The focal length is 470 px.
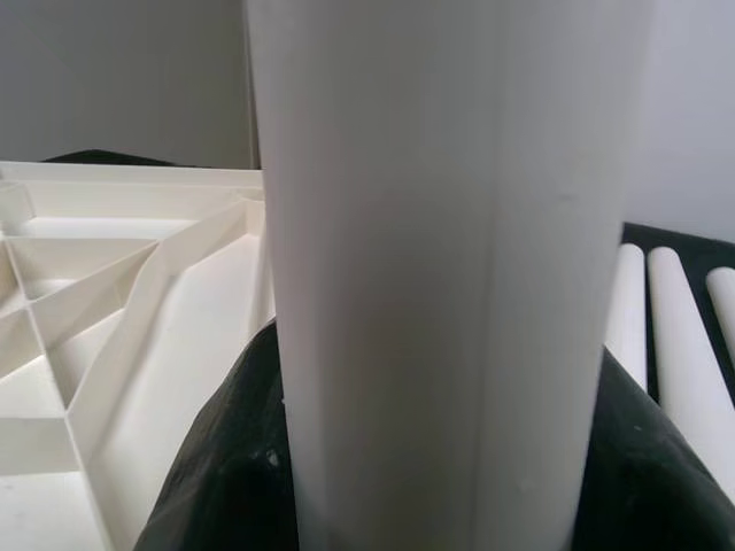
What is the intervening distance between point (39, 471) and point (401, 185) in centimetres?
24.1

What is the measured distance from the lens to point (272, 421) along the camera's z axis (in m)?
0.061

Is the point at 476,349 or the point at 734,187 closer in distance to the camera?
the point at 476,349

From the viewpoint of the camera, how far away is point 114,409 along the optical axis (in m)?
0.248

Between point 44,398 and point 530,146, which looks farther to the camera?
point 44,398

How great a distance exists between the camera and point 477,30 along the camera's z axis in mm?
50

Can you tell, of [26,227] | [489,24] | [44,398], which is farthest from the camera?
[26,227]

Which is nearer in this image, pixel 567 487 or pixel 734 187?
pixel 567 487

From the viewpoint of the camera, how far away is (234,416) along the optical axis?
61 millimetres

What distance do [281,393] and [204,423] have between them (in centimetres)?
1.1

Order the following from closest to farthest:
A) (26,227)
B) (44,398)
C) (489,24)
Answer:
(489,24), (44,398), (26,227)

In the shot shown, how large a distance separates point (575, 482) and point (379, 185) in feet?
0.153

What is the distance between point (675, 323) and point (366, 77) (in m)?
0.405

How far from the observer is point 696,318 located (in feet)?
1.250

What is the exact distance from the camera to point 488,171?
0.055m

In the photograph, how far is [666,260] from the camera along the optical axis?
1.533 feet

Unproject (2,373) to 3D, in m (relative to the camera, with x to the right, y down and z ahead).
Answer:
(-0.198, 0.057, 0.251)

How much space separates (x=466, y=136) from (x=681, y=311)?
41.7 centimetres

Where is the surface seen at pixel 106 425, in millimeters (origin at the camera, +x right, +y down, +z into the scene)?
(-135, 81, 238)

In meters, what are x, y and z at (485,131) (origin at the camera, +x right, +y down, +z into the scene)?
(0.014, -0.016, 0.054)

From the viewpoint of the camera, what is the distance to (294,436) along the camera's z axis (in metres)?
0.060

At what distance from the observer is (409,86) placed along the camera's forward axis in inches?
2.04
